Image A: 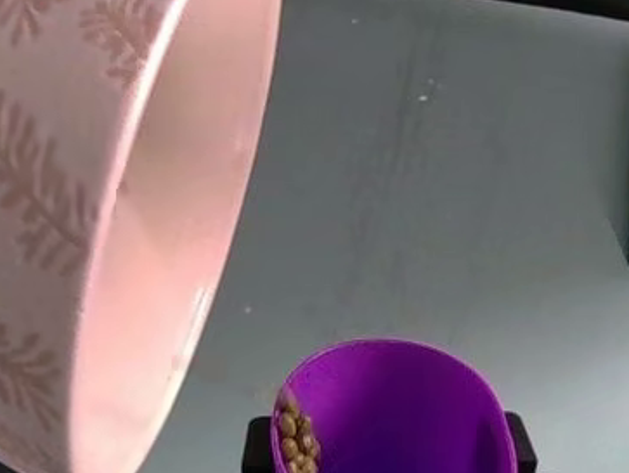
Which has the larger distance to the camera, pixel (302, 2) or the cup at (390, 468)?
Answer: pixel (302, 2)
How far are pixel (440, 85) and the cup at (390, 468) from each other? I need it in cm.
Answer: 76.7
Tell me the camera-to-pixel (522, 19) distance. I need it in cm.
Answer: 91.3
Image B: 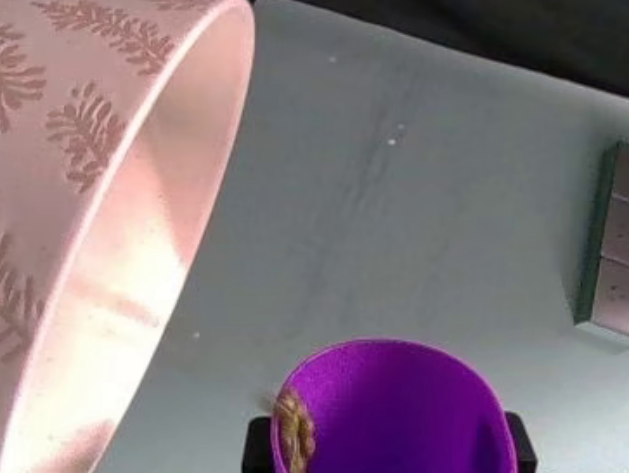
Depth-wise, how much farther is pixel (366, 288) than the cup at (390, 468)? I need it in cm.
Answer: 66.1
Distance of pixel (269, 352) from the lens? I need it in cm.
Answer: 78.9
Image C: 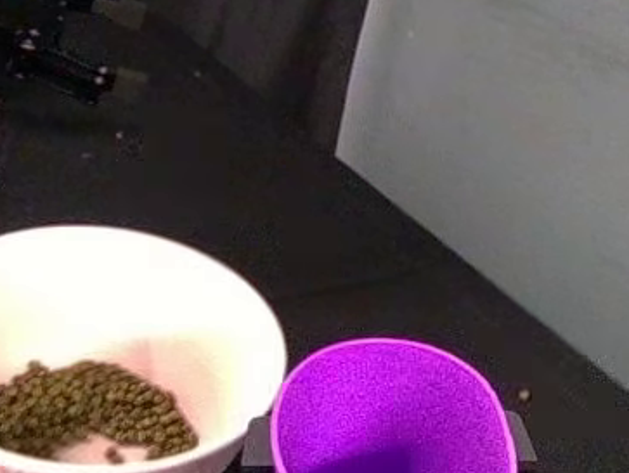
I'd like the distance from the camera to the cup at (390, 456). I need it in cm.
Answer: 16.4
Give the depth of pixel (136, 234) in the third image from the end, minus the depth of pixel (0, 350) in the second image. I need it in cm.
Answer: 10.7
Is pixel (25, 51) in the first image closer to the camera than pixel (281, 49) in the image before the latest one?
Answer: yes
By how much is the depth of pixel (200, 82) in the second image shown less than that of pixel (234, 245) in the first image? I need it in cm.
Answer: 61.4
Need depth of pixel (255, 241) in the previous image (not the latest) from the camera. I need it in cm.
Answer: 82.5
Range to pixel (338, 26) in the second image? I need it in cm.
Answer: 93.4
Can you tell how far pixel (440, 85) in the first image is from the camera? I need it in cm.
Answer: 87.6
